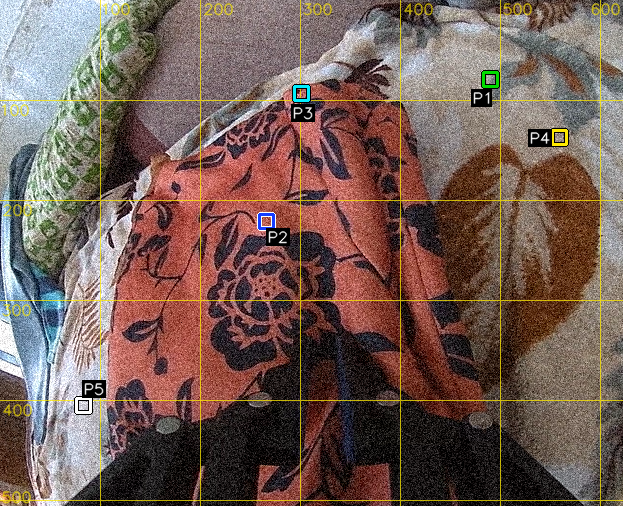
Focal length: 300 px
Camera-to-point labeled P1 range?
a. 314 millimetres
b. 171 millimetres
b

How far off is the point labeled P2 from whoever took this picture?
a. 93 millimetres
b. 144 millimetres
b

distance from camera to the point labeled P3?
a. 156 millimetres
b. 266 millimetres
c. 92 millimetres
a

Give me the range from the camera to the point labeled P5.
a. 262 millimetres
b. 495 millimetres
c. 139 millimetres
a

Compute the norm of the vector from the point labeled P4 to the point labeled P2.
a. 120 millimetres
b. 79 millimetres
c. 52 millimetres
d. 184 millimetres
d

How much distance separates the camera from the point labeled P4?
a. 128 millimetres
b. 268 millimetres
a

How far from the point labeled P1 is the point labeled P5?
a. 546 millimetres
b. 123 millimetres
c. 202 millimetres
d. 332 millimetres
a

